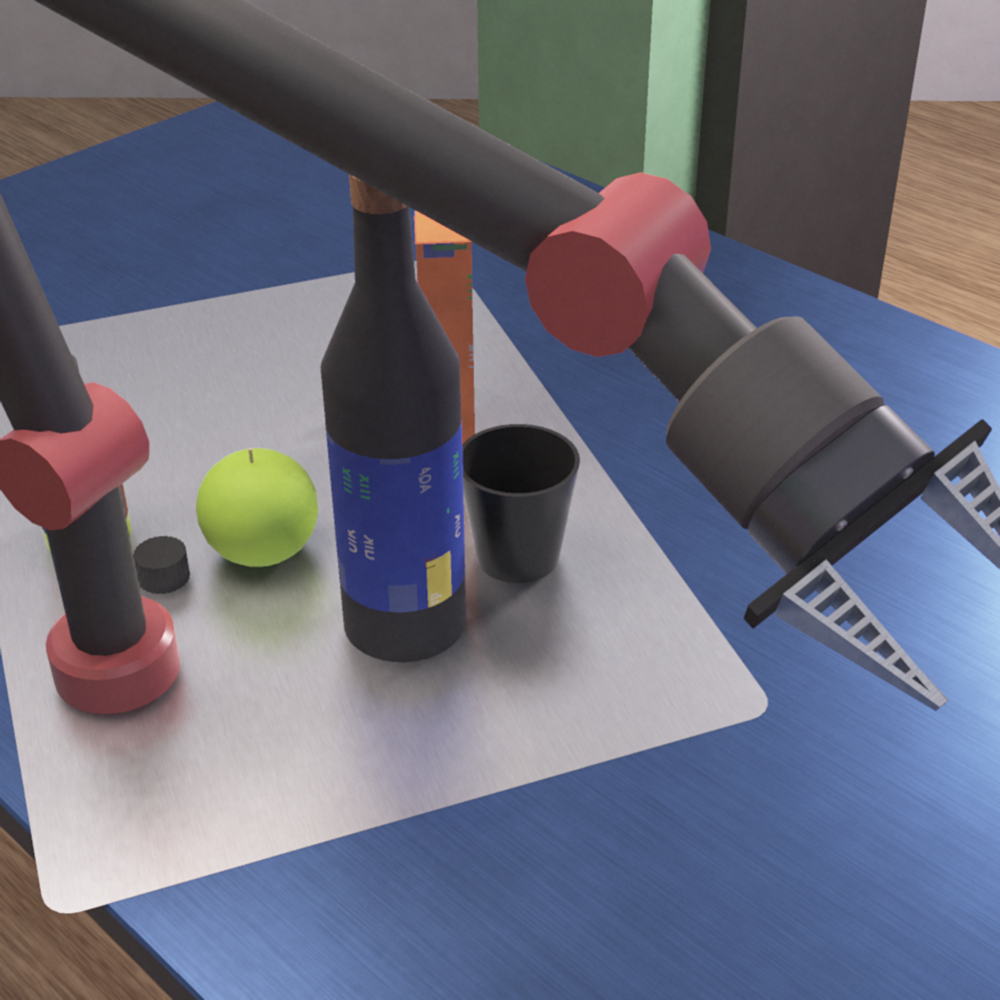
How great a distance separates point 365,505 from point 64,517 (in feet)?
0.529

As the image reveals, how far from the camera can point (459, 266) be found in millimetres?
967

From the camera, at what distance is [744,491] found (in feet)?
1.921

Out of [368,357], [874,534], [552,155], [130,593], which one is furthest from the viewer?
[552,155]

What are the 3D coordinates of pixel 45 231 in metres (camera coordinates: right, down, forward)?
(-0.402, -0.238, 1.363)

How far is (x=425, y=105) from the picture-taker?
636 millimetres

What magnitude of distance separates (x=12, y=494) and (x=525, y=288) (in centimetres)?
57.0

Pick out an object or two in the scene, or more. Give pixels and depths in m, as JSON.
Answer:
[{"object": "cap", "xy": [161, 564], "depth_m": 0.963}, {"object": "bottle", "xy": [394, 448], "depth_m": 0.826}]

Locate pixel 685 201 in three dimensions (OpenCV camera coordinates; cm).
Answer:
(7.7, -12.4, 63.9)

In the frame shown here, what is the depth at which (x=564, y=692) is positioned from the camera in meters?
0.901

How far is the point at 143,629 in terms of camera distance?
88.9cm

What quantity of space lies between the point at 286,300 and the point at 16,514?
1.056ft

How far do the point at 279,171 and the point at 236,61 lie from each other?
0.840m

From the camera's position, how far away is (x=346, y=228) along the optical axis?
4.475ft

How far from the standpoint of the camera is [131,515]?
1037mm

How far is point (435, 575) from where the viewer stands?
35.00 inches

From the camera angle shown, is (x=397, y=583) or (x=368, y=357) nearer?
(x=368, y=357)

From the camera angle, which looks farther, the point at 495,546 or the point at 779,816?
the point at 495,546
